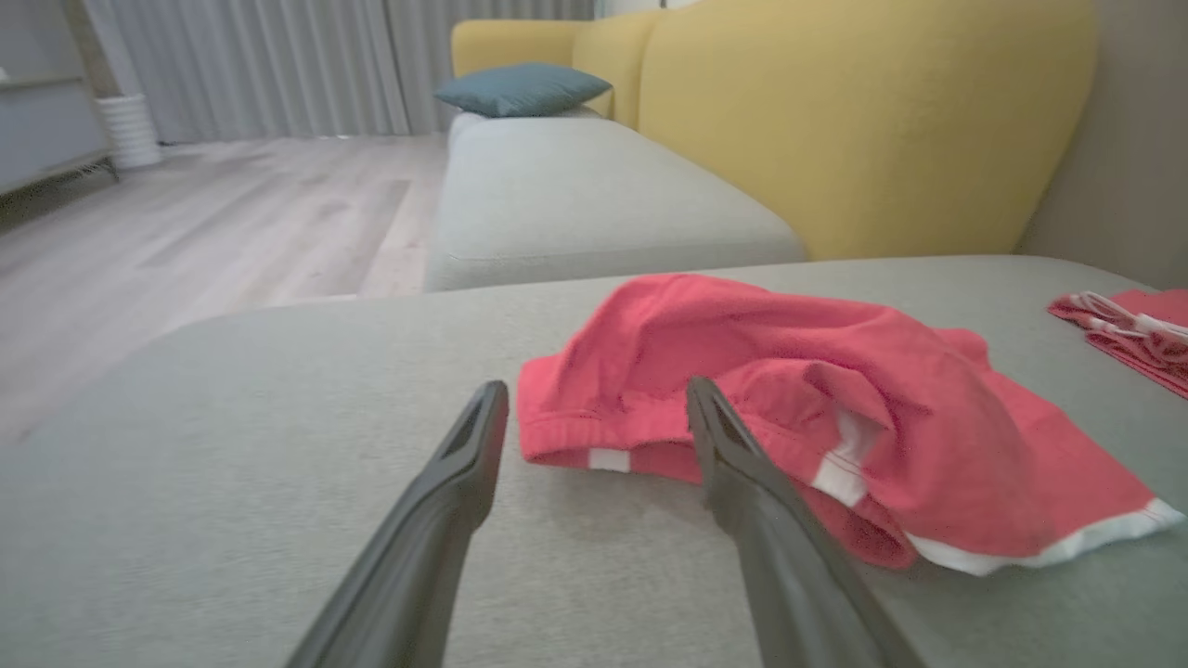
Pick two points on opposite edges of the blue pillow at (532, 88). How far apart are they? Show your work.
Actual span ≈ 65.0 cm
Endpoints: (436, 92), (610, 86)
Apparent span = √((610 − 436)² + (92 − 86)²) = 174 px
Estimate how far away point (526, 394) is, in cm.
21.2
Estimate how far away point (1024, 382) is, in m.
0.29
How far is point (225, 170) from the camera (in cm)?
239.5
